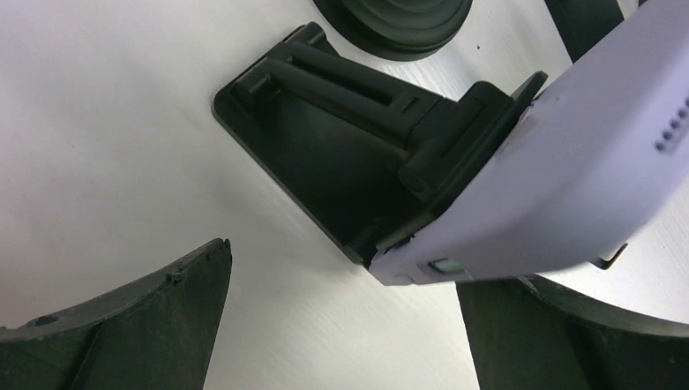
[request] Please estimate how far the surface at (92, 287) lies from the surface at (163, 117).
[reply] around 7.6 cm
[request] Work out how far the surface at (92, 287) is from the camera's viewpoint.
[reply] around 15.3 cm
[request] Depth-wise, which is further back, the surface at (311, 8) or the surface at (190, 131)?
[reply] the surface at (311, 8)
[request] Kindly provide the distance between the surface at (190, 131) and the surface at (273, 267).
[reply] around 7.4 cm
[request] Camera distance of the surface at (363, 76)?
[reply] around 14.6 cm
